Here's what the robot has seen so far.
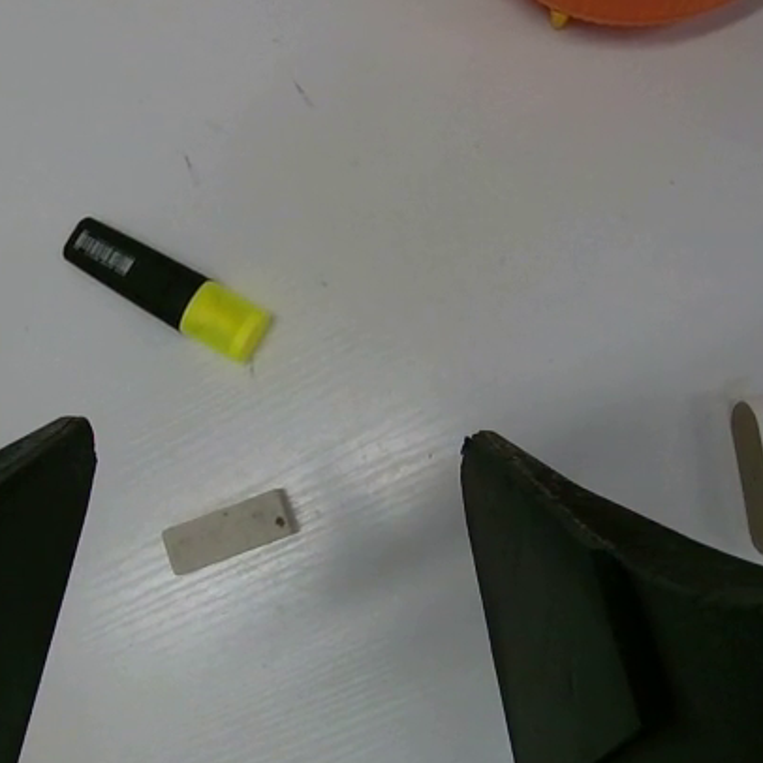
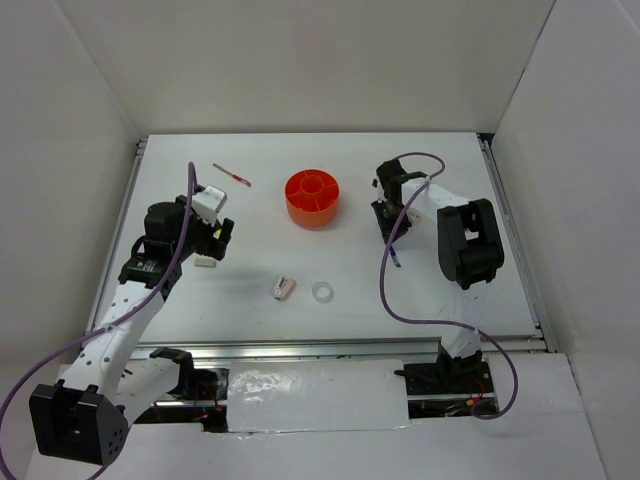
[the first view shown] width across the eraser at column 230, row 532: 0.8 inches
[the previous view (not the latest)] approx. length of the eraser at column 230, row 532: 2.2 inches
